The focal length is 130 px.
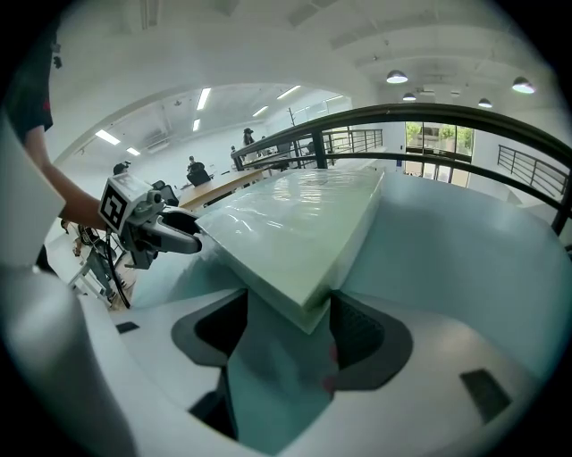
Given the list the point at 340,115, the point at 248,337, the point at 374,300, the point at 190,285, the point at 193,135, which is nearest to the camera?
the point at 374,300

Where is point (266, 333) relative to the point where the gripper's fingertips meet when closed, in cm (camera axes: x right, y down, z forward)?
(-1.3, 5.8, 0.8)

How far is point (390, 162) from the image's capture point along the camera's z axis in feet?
17.690

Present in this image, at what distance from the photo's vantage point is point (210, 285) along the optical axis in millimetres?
185

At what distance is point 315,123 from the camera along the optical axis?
0.696 m

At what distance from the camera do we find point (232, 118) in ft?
16.862

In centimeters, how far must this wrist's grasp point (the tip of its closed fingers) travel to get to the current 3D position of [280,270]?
2.1

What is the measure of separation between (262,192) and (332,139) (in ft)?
12.135

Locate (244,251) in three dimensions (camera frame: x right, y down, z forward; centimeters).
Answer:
(-3.8, 2.4, 11.7)

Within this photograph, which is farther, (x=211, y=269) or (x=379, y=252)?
(x=211, y=269)

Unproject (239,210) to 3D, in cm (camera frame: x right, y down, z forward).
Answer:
(-6.6, -2.1, 18.6)

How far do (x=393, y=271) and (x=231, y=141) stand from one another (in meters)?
7.552

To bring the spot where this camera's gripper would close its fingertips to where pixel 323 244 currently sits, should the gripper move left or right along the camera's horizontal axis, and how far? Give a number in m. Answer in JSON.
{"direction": "right", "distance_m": 0.038}

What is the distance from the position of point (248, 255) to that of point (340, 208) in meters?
0.102

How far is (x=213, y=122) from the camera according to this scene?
15.650 feet

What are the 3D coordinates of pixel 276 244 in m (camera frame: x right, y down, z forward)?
(-0.008, 0.017, 0.117)

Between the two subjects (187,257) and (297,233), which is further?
(187,257)

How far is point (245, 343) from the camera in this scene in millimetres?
107

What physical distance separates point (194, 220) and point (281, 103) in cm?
685.8

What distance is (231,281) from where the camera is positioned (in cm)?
18.5

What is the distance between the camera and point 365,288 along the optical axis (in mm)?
133

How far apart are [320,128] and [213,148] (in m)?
6.684

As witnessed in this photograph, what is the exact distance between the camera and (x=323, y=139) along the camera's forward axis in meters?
0.770

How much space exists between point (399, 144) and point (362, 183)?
7876 mm

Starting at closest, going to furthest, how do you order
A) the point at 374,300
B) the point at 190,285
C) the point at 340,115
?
the point at 374,300
the point at 190,285
the point at 340,115

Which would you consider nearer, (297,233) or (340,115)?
(297,233)

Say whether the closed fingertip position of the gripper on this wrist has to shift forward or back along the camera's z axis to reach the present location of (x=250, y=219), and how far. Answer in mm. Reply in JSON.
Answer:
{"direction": "forward", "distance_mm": 49}
